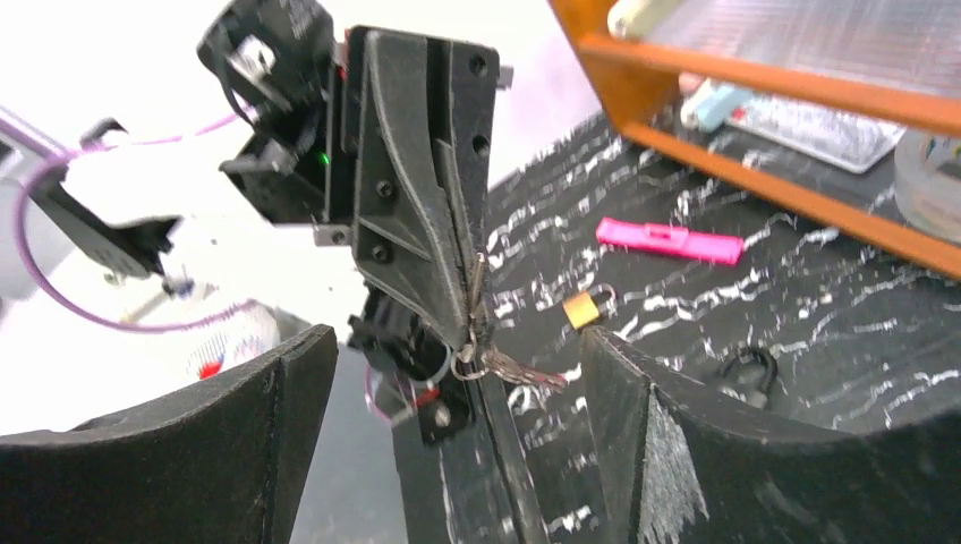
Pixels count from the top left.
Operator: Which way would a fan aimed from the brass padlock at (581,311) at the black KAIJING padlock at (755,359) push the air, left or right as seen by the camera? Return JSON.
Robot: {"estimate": "right"}
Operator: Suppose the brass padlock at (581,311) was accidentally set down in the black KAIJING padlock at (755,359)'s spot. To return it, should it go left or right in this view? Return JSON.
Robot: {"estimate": "left"}
